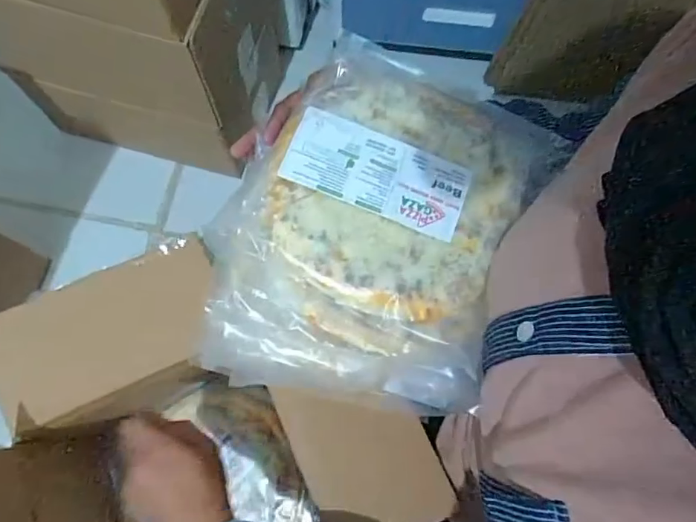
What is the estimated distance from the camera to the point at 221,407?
575 millimetres

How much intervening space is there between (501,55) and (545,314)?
0.51 meters

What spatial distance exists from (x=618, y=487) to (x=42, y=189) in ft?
2.46

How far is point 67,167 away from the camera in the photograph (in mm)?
706

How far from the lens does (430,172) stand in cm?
39.7

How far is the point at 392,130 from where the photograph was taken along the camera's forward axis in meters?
0.40

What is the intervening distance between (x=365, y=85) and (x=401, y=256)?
0.495 ft

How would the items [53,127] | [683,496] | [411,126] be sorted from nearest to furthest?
1. [683,496]
2. [411,126]
3. [53,127]

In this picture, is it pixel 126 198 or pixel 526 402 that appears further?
pixel 126 198

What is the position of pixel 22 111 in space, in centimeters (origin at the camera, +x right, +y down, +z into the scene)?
(-47.4, -21.8, 73.3)

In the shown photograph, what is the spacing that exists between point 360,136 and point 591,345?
227 millimetres

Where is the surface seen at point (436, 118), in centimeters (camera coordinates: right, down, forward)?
(7.3, -11.6, 41.1)

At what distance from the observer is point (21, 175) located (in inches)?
27.81

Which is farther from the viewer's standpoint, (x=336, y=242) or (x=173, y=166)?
(x=173, y=166)

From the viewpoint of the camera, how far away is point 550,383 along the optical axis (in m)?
0.28

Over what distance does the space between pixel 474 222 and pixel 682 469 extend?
21.8 cm

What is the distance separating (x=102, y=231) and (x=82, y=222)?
0.03 meters

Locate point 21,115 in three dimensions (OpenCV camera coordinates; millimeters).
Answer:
(-473, -211, 730)

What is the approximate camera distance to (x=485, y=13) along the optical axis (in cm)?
66.2

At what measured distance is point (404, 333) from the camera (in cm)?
36.9

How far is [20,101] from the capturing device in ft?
2.42

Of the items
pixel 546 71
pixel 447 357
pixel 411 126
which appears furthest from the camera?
pixel 546 71

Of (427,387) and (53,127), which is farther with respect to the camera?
(53,127)
